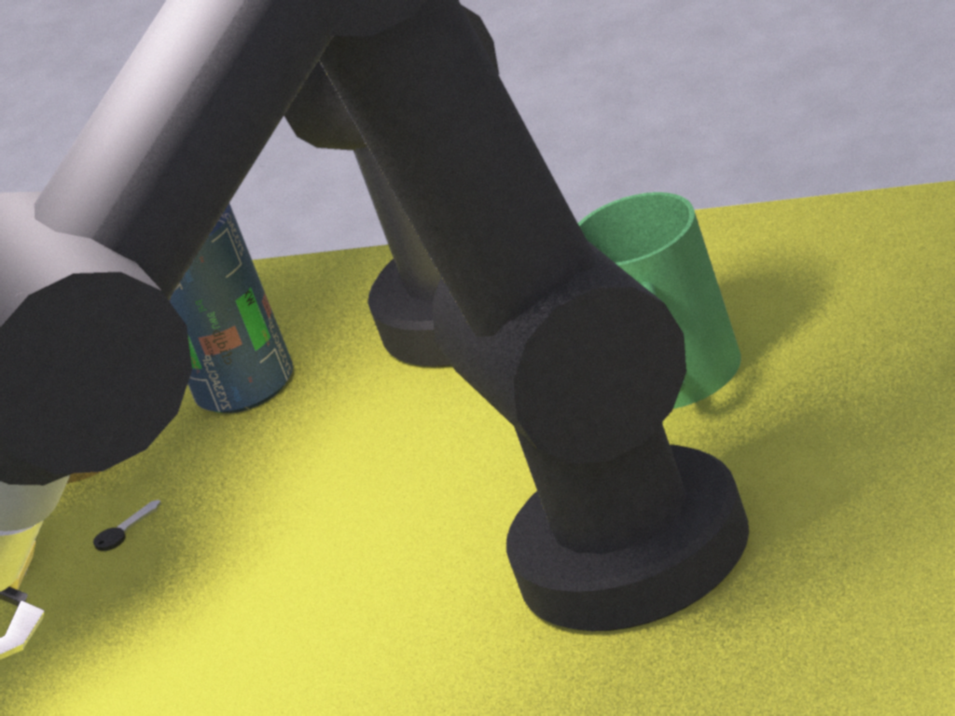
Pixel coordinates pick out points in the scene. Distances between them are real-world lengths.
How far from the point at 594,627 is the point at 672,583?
51mm

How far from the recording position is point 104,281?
1.731 metres

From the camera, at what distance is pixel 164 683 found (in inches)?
85.21

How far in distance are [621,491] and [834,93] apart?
1.832 metres

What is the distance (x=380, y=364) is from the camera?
239.1 centimetres

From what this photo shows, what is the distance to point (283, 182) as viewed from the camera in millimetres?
4041

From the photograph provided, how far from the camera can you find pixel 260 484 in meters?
2.314

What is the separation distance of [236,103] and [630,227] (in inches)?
19.55

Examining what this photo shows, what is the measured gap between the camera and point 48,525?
7.711 ft

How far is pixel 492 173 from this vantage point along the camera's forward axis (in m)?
1.949

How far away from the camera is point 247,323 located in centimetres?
236.4

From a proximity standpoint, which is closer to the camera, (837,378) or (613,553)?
(613,553)

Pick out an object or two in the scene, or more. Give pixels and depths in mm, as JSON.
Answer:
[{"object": "key", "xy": [118, 532], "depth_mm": 2311}]

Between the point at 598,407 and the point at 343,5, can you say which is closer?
the point at 343,5

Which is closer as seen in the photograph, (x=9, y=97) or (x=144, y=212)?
(x=144, y=212)

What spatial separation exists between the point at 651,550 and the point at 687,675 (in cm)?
8.0

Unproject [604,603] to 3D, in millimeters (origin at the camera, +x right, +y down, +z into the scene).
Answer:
(69, 133, 2060)

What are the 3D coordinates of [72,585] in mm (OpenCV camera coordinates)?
(-243, 137, 2283)
